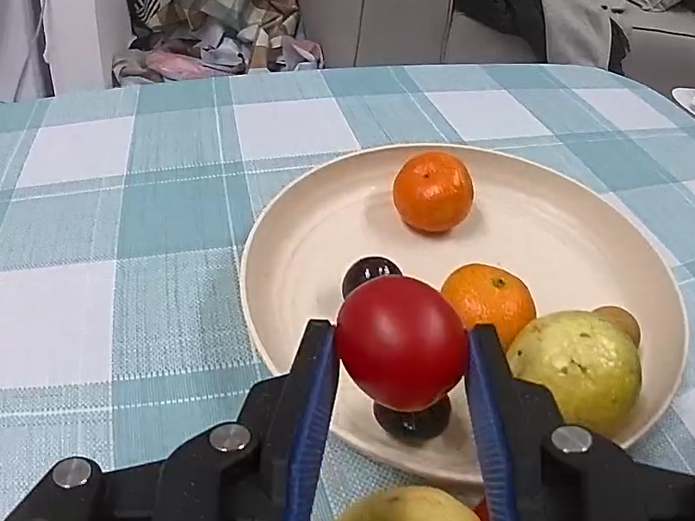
Operator: For a narrow frame that holds only half the photo, left or right, which half should go in so the green guava is included?
Robot: Right.
Operator: Suppose the image is cut down the middle and the two halves trade places. Would the part of the cream plate at (x=579, y=230) then sit in the right-hand half?
Robot: No.
Operator: When the green guava and the red tomato at (x=401, y=343) are slid together sideways, which edge of the green guava makes contact, left or right?
Robot: Left.
Operator: Which half of the photo, right or left, would you crop off to keep the part of the cream plate at (x=579, y=230)?
Robot: Left.
Operator: Suppose the red tomato at (x=401, y=343) and the green guava traded spots. Would the red tomato at (x=401, y=343) then be nearer the camera than the green guava?
Robot: No.
